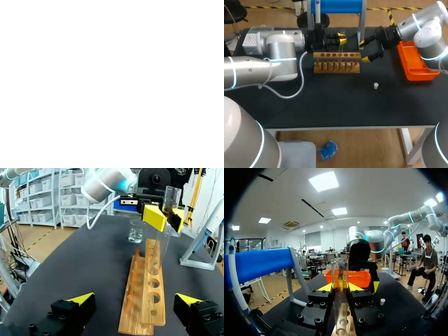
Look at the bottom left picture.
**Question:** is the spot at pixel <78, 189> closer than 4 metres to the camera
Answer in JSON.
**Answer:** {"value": true}

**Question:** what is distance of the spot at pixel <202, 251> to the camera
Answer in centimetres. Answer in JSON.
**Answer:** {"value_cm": 41.6}

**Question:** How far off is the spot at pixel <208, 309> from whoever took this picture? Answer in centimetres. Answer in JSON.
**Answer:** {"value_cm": 4.9}

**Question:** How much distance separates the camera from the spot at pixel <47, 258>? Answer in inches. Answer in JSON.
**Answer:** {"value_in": 14.1}

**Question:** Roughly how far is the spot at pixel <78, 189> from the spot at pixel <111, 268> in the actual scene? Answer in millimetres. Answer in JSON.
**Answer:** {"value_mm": 2608}

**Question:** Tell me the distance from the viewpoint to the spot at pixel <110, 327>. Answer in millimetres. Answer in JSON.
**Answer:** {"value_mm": 186}

